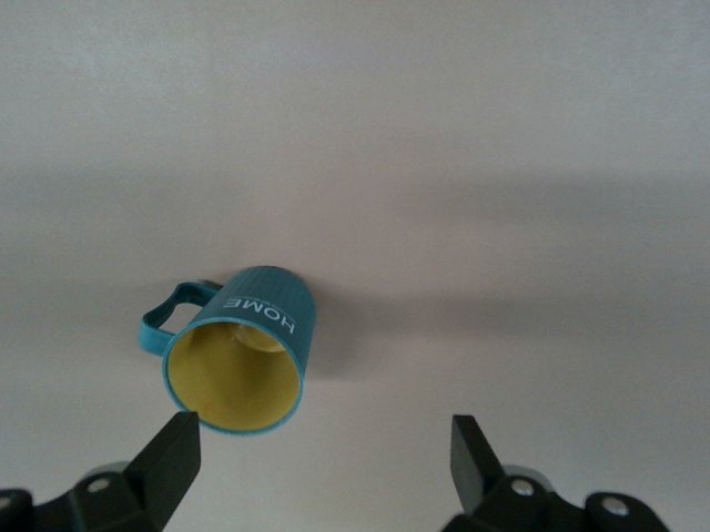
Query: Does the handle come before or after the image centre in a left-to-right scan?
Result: Before.
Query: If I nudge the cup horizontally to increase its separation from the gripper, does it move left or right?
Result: Left.
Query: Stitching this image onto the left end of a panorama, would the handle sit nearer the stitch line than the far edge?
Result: No.
